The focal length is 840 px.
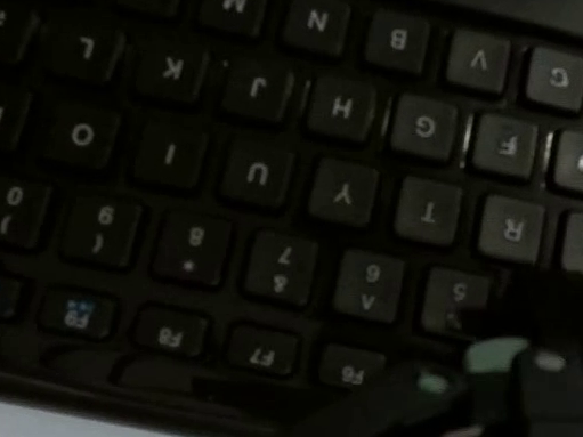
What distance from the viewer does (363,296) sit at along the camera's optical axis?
0.176 m

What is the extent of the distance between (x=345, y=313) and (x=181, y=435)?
0.043 metres

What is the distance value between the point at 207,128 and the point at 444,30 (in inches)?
2.34

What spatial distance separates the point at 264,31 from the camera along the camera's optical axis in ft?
0.632

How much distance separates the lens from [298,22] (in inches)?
7.55

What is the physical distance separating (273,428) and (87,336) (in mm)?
42

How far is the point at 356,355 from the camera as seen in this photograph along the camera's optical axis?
0.174 metres

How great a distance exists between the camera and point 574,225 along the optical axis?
0.179 meters

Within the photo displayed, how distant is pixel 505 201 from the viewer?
0.181 metres

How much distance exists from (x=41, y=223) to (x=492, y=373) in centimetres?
10.0

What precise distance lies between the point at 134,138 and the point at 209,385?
56mm

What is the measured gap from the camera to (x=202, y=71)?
0.189 metres

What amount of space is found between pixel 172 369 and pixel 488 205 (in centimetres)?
7.6

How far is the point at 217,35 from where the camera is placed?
7.60 inches

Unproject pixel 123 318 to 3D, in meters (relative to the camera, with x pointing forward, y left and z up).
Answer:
(0.178, 0.034, -0.021)

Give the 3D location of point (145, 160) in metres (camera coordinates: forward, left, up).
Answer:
(0.184, 0.031, 0.012)

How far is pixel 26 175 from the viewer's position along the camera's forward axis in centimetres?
18.5

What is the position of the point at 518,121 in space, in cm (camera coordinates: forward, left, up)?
(18.6, -5.1, 2.2)
